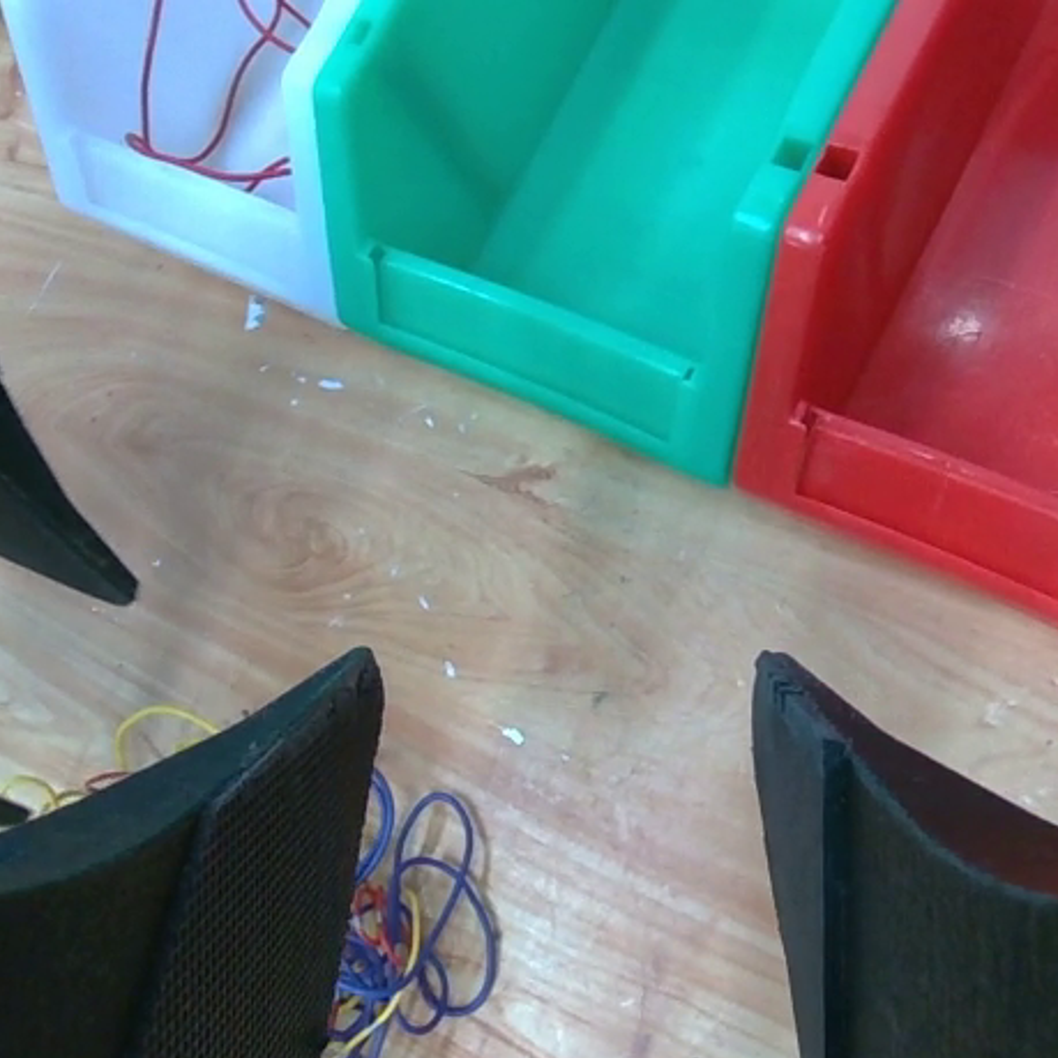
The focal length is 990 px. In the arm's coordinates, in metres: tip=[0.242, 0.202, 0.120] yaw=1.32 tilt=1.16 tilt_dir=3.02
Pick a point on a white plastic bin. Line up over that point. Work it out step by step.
White plastic bin: pixel (227, 229)
Going straight down, the gripper lands at: (706, 739)
Gap right in the image ~ -0.127 m
Gap up in the image ~ 0.142 m
Image right, in the arm's axes = (cos(yaw), sin(yaw)) = (cos(1.32), sin(1.32)) = (0.248, 0.969)
Image up, in the arm's axes = (-sin(yaw), cos(yaw)) = (-0.969, 0.248)
Move = gap right * image right + gap up * image up = -0.127 * (0.248, 0.969) + 0.142 * (-0.969, 0.248) = (-0.169, -0.088) m
Goal = tip + move = (0.242, 0.202) + (-0.169, -0.088) = (0.073, 0.114) m
Length of the move = sqrt((-0.169)**2 + (-0.088)**2) = 0.191 m
Lined up before moving (within 0.02 m)? 0.191 >= 0.02, so no
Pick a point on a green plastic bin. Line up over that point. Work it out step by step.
Green plastic bin: pixel (572, 139)
Going straight down, the gripper lands at: (706, 739)
Gap right in the image ~ -0.036 m
Gap up in the image ~ 0.180 m
Image right, in the arm's axes = (cos(yaw), sin(yaw)) = (cos(1.32), sin(1.32)) = (0.248, 0.969)
Image up, in the arm's axes = (-sin(yaw), cos(yaw)) = (-0.969, 0.248)
Move = gap right * image right + gap up * image up = -0.036 * (0.248, 0.969) + 0.180 * (-0.969, 0.248) = (-0.183, 0.010) m
Goal = tip + move = (0.242, 0.202) + (-0.183, 0.010) = (0.059, 0.212) m
Length of the move = sqrt((-0.183)**2 + 0.010**2) = 0.183 m
Lined up before moving (within 0.02 m)? 0.183 >= 0.02, so no
